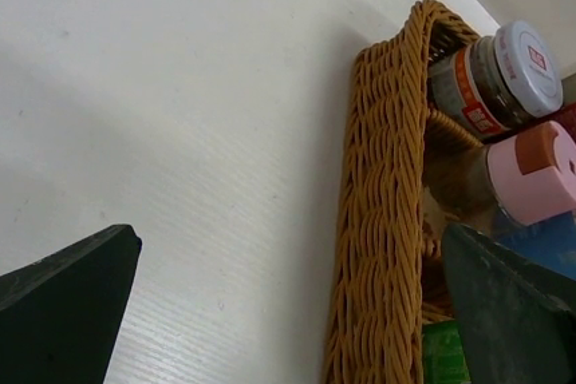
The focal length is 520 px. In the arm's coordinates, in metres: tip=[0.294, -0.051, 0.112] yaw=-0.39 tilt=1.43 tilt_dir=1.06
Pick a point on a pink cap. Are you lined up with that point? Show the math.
Pink cap: at (537, 170)
Spot straight below the gripper: (137, 307)
Error right in the picture ≈ 0.143 m
Error up in the picture ≈ 0.068 m
Picture right, in the arm's axes = (cos(yaw), sin(yaw)) = (cos(-0.39), sin(-0.39)) = (0.925, -0.380)
Picture up, in the arm's axes = (-sin(yaw), cos(yaw)) = (0.380, 0.925)
Move = error right · picture right + error up · picture up = 0.143 · (0.925, -0.380) + 0.068 · (0.380, 0.925) = (0.158, 0.009) m
New position = tip + move = (0.294, -0.051) + (0.158, 0.009) = (0.452, -0.042) m
Distance to move = √(0.158² + 0.009²) = 0.158 m
Lined up (within 0.02 m)? 0.158 ≥ 0.02, so no
